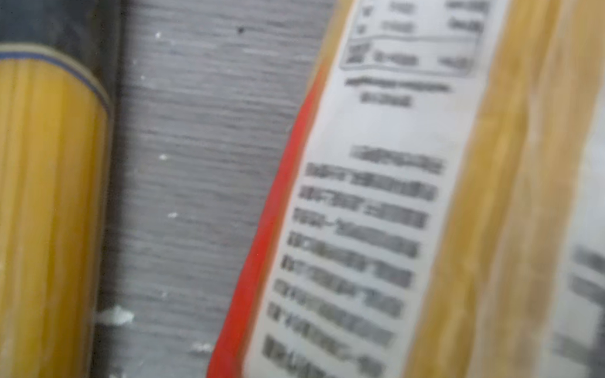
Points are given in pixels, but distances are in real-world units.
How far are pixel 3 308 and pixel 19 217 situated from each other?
0.059 feet

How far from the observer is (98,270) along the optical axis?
108 millimetres

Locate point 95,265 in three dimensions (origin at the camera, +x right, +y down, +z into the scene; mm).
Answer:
(-50, 18, 106)

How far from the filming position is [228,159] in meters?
0.11

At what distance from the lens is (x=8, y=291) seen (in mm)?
93

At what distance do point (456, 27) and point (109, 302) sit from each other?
10.4 cm

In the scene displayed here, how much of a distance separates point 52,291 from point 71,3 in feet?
0.21

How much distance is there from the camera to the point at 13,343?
0.303ft

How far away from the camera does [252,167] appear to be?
0.11 metres

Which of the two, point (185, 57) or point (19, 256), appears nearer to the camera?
point (19, 256)

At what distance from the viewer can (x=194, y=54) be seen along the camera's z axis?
0.12m

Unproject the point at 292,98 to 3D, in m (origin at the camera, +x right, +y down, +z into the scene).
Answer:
(-0.002, -0.023, 0.111)

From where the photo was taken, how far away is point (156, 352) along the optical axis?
0.11 meters

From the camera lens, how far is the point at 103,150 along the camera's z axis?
0.358ft

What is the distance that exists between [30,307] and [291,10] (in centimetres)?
9.3

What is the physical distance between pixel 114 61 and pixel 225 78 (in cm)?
2.9

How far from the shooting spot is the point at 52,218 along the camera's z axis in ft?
0.33

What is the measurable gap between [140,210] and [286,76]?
2.04 inches

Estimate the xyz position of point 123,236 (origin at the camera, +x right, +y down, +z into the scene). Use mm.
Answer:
(-46, 12, 112)
